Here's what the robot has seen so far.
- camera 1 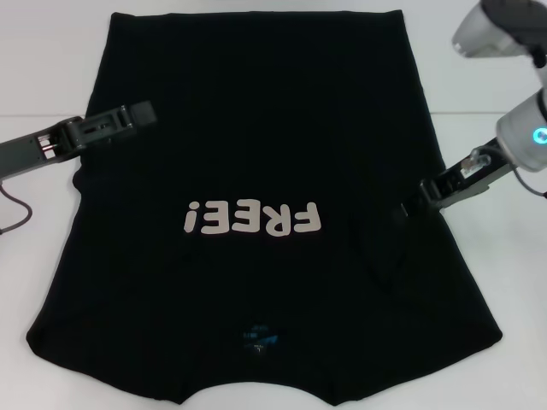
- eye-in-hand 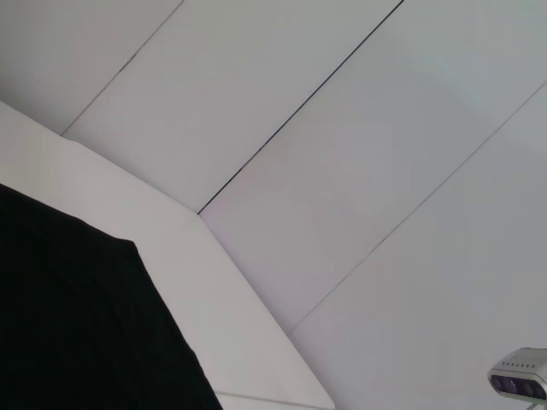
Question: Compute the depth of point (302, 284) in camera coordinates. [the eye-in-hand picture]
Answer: 103.7 cm

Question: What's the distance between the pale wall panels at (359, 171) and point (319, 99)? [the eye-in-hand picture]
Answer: 20.9 cm

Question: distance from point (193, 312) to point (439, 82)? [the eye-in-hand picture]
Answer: 63.7 cm

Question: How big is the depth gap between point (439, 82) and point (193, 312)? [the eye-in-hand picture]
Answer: 25.1 cm

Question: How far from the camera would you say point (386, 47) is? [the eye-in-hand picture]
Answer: 108.8 cm

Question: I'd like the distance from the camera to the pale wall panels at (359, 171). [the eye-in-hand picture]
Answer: 104.0 cm

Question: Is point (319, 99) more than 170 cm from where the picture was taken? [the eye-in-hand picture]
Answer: nope

